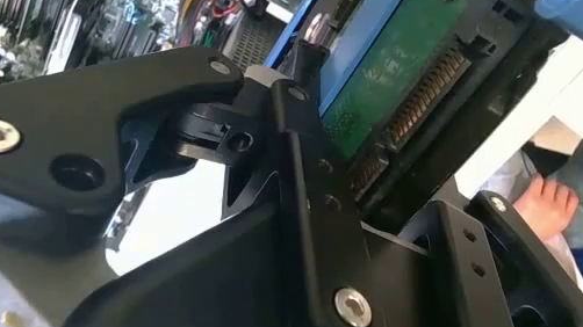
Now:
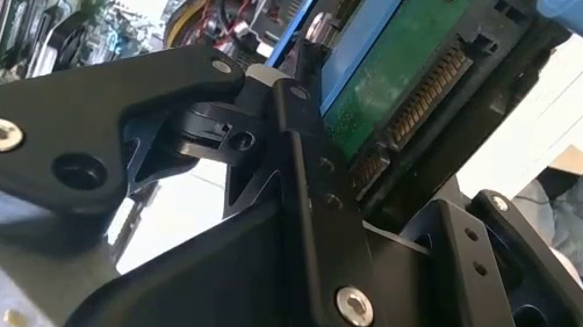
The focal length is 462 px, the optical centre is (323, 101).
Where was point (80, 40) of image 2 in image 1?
[100, 10]
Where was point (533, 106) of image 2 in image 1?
hidden
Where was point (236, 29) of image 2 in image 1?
out of view
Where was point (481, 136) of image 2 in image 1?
on the gripper
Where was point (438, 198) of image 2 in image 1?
on the gripper
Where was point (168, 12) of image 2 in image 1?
out of view
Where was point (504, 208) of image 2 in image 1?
on the gripper
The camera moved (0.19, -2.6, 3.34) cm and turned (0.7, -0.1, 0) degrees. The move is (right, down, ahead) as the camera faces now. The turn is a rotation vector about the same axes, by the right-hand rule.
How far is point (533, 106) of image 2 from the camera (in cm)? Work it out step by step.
Match in image 1: hidden, so can't triangulate
Estimated depth ≈ 46.2 cm
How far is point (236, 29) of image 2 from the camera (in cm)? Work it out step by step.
Match in image 1: out of view, so can't triangulate
Estimated depth ≈ 33.5 cm
